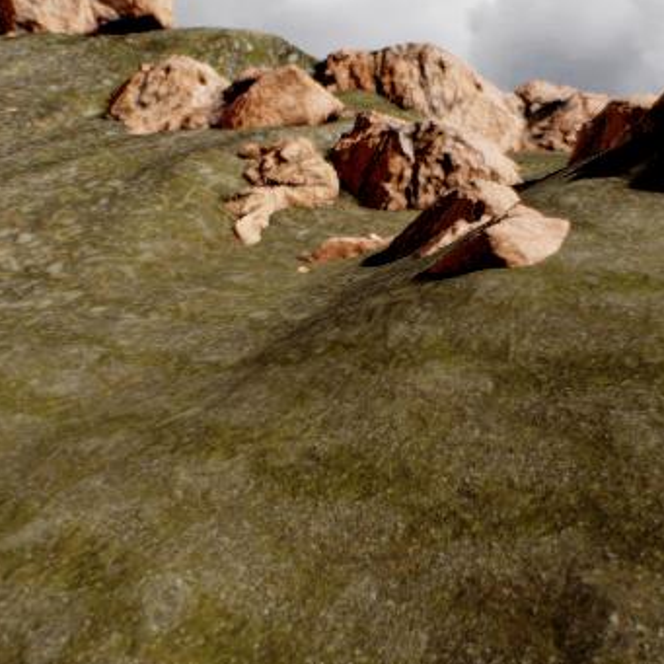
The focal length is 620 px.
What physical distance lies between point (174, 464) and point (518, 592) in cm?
688

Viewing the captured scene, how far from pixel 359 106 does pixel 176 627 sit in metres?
58.1

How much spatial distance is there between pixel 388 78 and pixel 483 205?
49.8m

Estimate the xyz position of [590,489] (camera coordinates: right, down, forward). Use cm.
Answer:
(376, 226, 878)

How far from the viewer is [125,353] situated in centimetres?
1894

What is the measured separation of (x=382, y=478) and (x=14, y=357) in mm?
13532

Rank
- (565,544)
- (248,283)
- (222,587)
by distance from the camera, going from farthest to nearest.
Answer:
1. (248,283)
2. (222,587)
3. (565,544)

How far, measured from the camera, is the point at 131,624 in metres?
8.84

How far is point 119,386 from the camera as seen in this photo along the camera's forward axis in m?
16.7

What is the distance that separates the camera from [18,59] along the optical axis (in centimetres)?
7176

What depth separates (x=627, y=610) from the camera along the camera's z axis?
21.9 feet

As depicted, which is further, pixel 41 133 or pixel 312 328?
pixel 41 133

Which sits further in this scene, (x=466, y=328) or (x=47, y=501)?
(x=466, y=328)

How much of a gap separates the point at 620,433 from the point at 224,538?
21.1 ft

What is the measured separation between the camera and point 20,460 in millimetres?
13781

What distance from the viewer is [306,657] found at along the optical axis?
796 cm

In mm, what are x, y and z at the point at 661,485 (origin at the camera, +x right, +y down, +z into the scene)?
(4575, 2120, 8344)

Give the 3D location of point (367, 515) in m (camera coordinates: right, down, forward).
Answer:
(0.58, 2.82, 9.83)

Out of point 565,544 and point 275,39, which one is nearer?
point 565,544

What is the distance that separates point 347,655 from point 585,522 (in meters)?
3.53

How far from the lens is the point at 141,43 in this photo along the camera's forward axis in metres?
75.4

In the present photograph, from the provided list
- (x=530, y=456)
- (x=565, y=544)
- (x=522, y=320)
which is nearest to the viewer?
(x=565, y=544)

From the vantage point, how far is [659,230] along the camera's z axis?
51.5 ft
